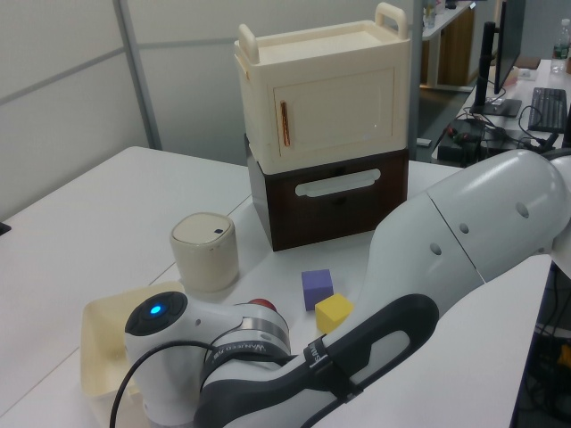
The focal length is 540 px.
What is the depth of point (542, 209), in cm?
48.4
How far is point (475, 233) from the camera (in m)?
0.491
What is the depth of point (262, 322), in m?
0.588
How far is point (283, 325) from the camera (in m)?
0.611
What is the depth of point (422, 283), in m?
0.492
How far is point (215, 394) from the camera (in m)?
0.511
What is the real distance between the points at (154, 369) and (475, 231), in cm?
34.4
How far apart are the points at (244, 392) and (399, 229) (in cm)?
21.0
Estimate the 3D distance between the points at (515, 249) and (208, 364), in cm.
32.2
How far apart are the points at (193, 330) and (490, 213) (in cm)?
31.4
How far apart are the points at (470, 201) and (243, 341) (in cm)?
26.3
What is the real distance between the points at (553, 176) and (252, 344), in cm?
32.8
